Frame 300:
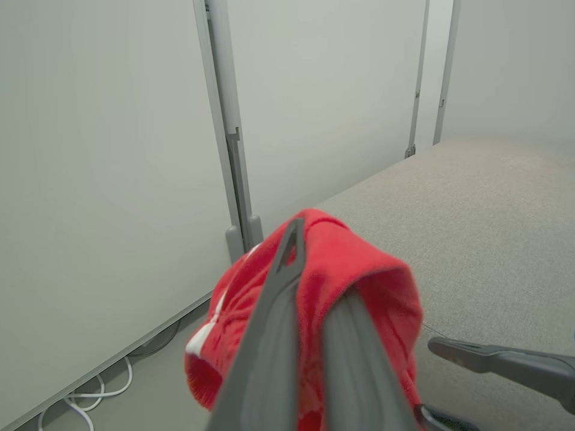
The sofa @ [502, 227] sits 48 cm from the camera.
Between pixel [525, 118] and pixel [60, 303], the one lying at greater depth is pixel [525, 118].
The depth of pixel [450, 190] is 62 cm.
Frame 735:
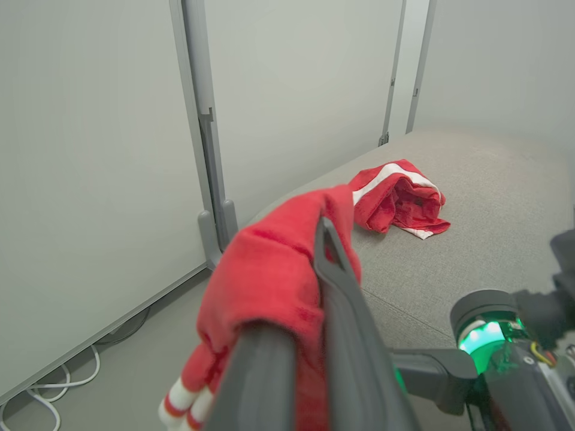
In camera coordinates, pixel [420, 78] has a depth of 131 cm.
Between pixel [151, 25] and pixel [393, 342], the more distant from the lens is pixel [151, 25].
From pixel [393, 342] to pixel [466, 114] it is 127 cm.
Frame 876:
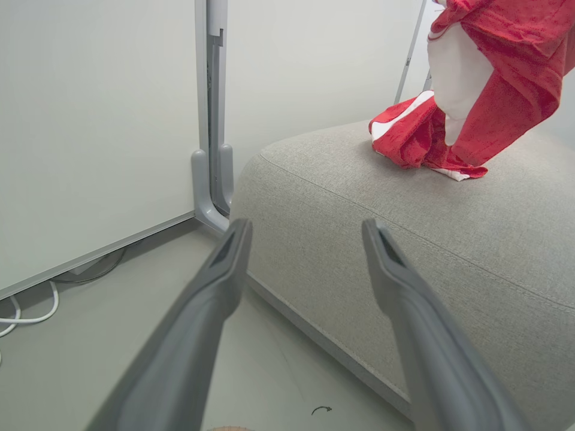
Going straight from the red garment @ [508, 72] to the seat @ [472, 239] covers 17 cm.
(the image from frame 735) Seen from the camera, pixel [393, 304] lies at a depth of 39 cm.
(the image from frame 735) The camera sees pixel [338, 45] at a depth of 98 cm.
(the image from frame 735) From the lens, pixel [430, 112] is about 136 cm away.
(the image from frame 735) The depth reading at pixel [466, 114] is 124 cm.
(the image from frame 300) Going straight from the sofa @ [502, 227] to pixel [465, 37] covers 108 cm.
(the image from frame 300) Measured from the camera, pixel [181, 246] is 73 cm away.
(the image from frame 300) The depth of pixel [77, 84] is 50 cm.
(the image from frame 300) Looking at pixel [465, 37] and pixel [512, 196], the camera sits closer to pixel [512, 196].
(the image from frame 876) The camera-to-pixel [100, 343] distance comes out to 55 cm.
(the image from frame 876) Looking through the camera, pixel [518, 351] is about 26 cm away.
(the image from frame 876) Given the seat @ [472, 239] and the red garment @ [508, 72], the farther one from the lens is the seat.
